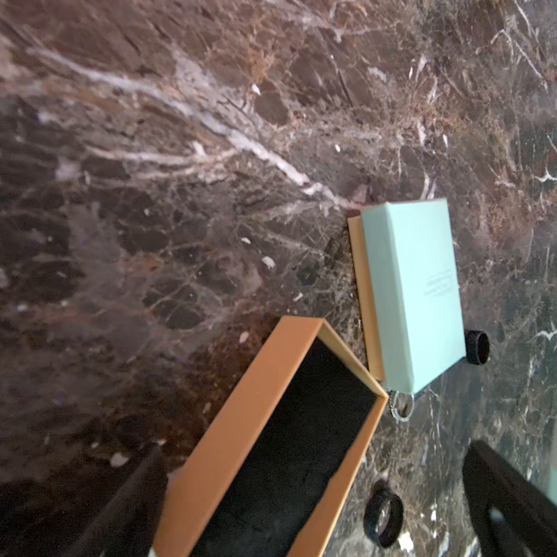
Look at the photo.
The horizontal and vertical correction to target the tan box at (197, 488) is 0.033 meters left and 0.006 meters down.
